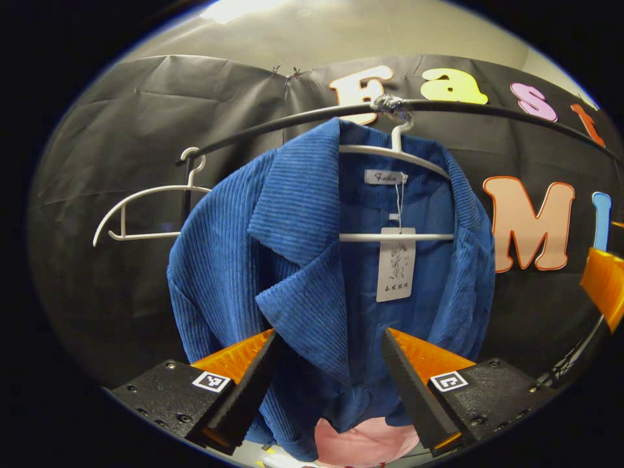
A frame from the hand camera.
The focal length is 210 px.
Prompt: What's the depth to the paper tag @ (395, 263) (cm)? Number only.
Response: 20.0

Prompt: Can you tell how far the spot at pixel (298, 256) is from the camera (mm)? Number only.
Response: 128

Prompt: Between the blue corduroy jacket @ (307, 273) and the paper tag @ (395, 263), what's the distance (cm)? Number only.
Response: 11.5

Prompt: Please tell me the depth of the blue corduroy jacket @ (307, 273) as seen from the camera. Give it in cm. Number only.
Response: 12.7

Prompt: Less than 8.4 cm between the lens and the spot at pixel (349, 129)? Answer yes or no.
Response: no

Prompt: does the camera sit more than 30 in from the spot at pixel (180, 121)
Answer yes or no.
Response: no

